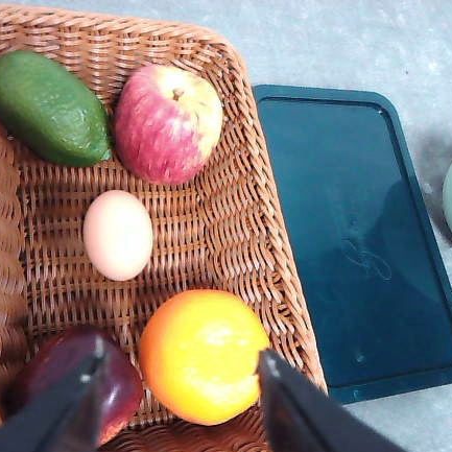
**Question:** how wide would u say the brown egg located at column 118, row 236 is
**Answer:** About 42 mm across.

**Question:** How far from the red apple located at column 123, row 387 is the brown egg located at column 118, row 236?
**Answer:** Roughly 90 mm in a straight line.

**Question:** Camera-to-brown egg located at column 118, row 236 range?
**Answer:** It's roughly 285 mm from the lens.

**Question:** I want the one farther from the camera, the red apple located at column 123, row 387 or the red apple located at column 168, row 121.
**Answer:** The red apple located at column 168, row 121 is the more distant one.

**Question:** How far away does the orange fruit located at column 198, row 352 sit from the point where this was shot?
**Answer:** It's about 258 mm away.

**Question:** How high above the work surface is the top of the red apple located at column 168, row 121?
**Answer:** Its top is 83 mm up.

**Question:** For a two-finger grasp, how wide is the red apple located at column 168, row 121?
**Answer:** Something like 67 mm.

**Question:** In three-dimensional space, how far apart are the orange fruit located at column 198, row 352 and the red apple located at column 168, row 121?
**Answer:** The distance is about 138 mm.

